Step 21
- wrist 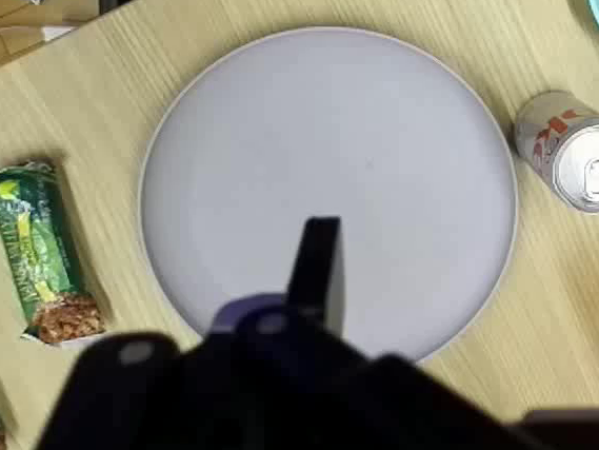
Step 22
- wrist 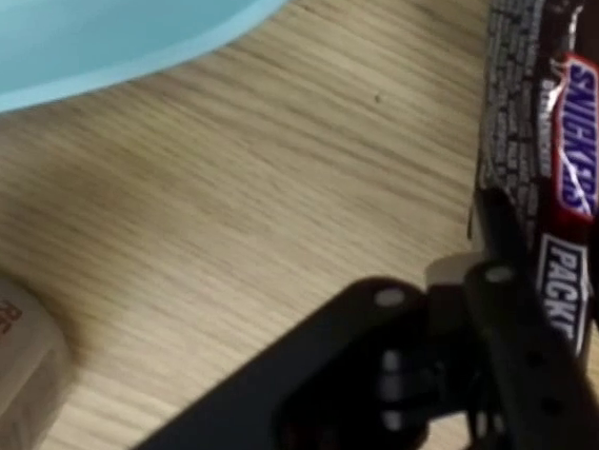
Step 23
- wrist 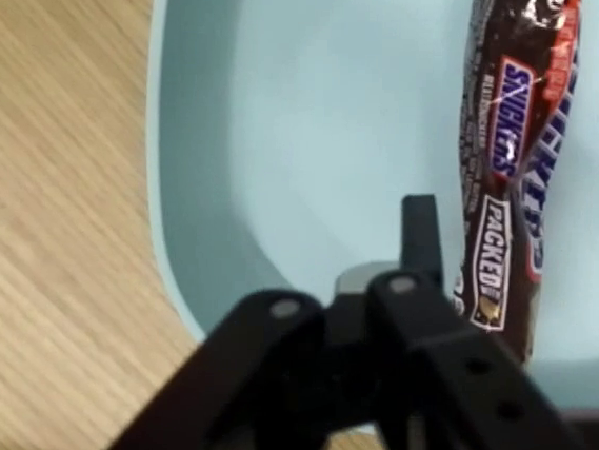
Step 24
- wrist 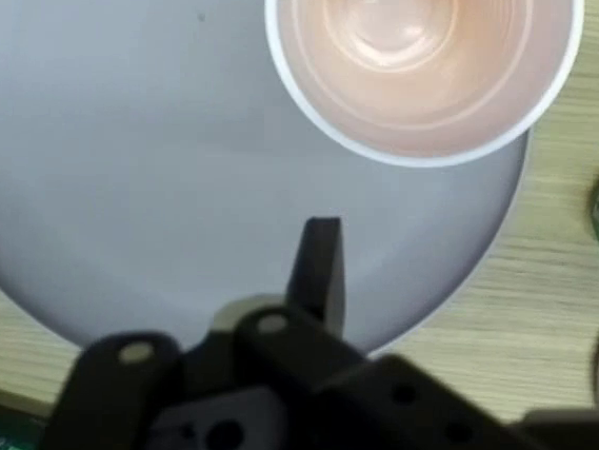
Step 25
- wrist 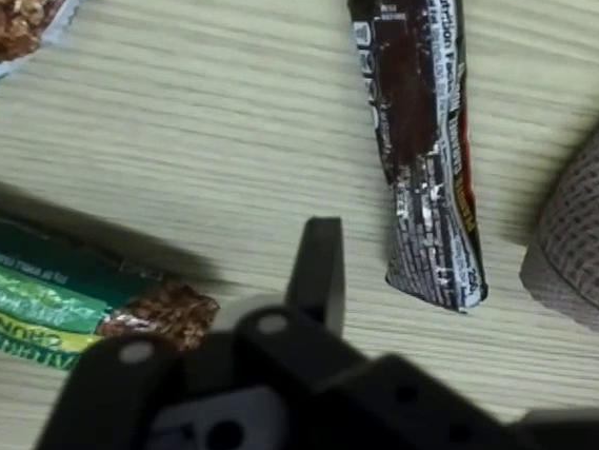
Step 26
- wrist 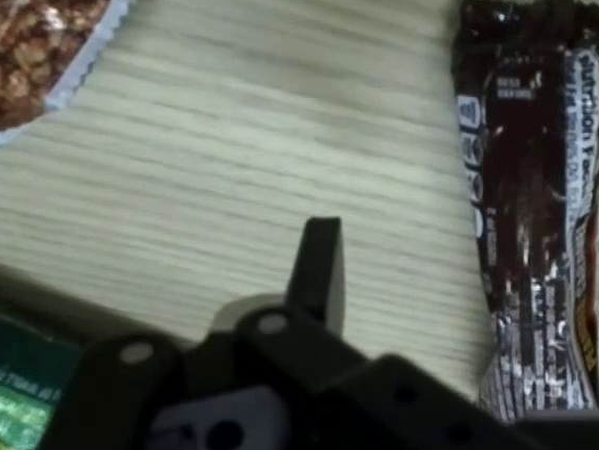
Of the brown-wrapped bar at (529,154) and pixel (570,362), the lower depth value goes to the brown-wrapped bar at (529,154).
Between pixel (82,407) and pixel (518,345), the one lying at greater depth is pixel (518,345).
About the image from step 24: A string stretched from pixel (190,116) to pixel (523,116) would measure 16.5cm.
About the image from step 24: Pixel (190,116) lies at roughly 34.8cm from the camera.
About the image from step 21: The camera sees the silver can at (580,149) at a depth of 42.8cm.
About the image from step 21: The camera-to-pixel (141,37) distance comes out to 52.3cm.
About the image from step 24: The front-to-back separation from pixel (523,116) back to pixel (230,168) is 12.2cm.
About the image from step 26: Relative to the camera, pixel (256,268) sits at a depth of 21.0cm.
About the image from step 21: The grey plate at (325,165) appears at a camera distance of 54.3cm.
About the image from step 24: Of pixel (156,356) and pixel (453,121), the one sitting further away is pixel (453,121).
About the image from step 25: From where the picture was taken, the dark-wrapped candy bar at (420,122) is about 22.9cm away.
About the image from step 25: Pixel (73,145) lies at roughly 26.2cm from the camera.
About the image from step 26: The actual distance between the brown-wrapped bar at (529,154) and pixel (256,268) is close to 8.3cm.
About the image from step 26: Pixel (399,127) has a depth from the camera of 18.6cm.
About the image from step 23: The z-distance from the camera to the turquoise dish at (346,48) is 22.8cm.
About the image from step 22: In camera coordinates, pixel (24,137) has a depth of 20.6cm.
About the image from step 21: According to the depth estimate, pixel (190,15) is 51.6cm from the camera.
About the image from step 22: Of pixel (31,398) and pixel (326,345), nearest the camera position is pixel (326,345).
